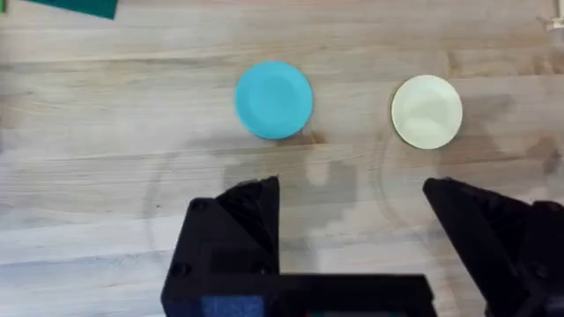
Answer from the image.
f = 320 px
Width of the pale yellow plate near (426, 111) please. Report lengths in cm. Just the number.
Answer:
11.7
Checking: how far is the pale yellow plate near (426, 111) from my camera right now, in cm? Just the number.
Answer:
50.0
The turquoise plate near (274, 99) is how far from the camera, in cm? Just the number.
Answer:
47.4
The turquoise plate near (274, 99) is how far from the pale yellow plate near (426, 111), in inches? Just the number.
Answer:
9.4
